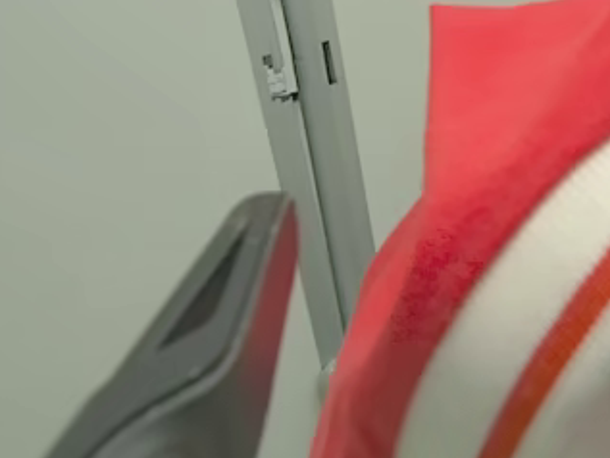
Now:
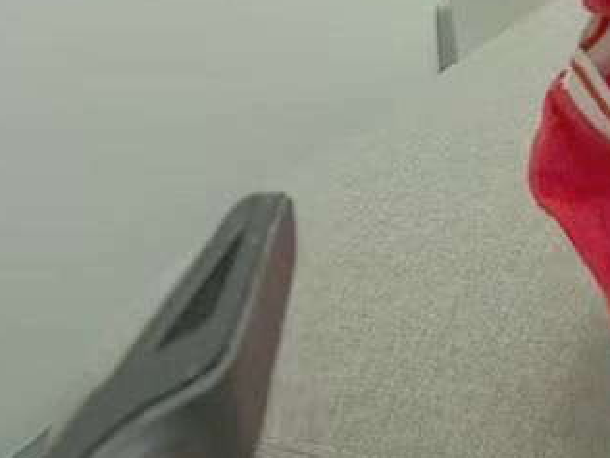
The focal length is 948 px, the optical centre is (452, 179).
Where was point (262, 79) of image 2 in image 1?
out of view
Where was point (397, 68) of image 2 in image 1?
out of view
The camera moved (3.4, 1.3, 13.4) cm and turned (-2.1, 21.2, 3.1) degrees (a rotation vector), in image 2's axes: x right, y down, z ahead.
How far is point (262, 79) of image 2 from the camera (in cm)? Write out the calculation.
Same point in image 1: out of view, so can't triangulate
Depth ≈ 100.4 cm
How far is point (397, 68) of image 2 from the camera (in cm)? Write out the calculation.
Same point in image 1: out of view, so can't triangulate
Depth ≈ 129.4 cm
